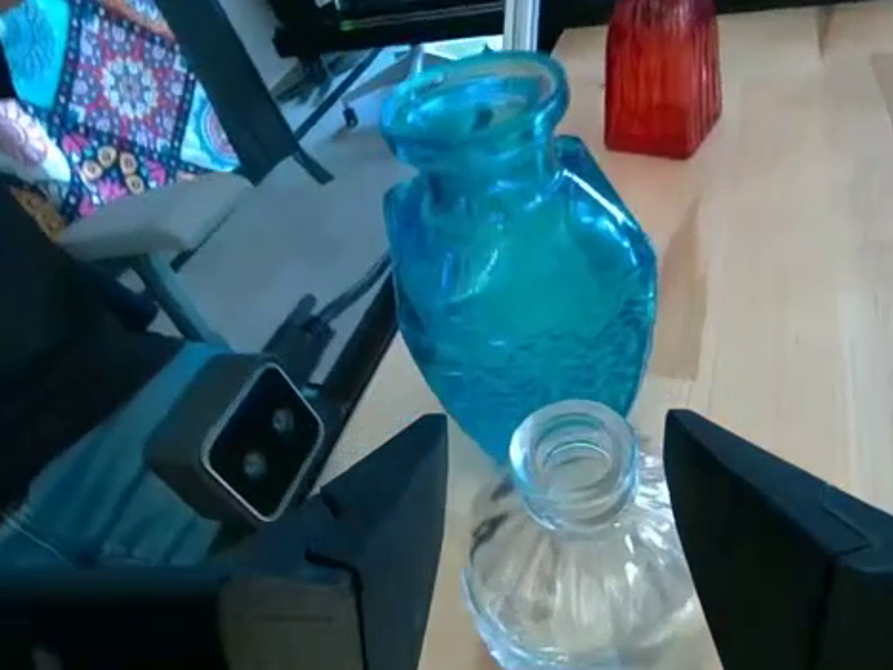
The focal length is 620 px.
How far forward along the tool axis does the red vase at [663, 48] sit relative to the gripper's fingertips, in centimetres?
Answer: 24.2 cm
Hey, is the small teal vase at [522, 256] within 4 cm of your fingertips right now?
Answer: no
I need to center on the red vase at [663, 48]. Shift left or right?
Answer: right
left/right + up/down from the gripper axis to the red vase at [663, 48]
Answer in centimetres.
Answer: 7.1 cm to the right; 8.0 cm up
